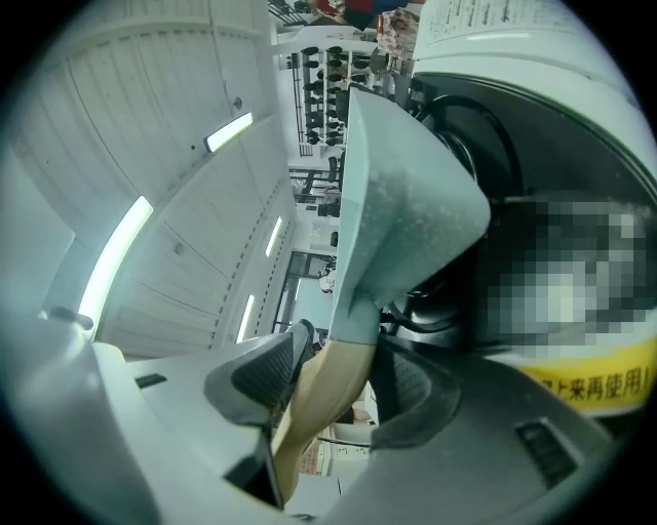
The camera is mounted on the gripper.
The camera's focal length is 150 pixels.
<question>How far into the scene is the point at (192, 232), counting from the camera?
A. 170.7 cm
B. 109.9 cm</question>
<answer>A. 170.7 cm</answer>
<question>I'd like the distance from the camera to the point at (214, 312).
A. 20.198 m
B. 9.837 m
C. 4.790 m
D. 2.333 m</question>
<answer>D. 2.333 m</answer>
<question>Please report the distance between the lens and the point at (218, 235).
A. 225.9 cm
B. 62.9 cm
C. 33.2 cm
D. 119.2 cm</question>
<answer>A. 225.9 cm</answer>
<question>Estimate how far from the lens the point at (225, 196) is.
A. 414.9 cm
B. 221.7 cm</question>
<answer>B. 221.7 cm</answer>
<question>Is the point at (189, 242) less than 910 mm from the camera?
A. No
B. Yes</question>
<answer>A. No</answer>
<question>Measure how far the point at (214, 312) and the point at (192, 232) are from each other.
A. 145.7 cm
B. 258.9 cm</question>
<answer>A. 145.7 cm</answer>
